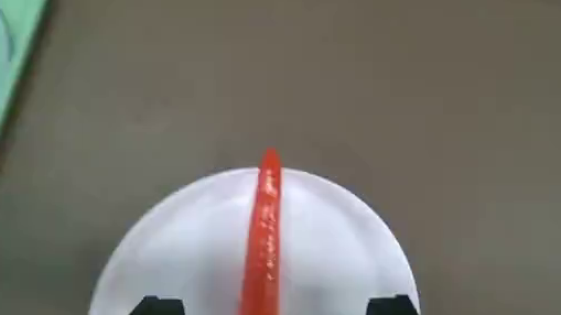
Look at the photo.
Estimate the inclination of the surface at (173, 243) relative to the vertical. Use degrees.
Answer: 76°
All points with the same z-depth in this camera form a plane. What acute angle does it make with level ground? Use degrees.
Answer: 11°
